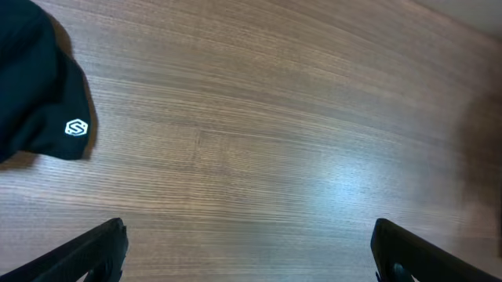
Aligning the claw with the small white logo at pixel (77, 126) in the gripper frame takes 7 inches left and 1 inch down.
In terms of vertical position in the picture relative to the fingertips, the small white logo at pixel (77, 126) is further up.
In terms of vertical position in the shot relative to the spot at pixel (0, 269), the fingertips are further up.
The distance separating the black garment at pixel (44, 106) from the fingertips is 10 inches.
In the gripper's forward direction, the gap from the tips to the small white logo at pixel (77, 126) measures 6 inches.
